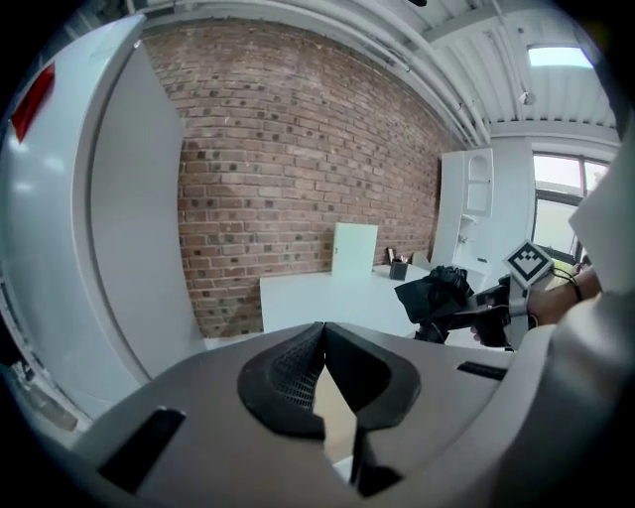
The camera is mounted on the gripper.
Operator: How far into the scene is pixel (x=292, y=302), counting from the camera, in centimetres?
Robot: It's about 62.5 cm away.
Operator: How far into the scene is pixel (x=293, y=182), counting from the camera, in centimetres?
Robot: It's about 78.4 cm away.
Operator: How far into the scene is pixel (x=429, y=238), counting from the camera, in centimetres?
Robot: It's about 153.0 cm away.
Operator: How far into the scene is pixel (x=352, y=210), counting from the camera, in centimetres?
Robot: It's about 99.0 cm away.
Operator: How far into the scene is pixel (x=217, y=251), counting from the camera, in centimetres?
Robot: It's about 70.0 cm away.
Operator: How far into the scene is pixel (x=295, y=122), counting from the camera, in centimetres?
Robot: It's about 69.6 cm away.
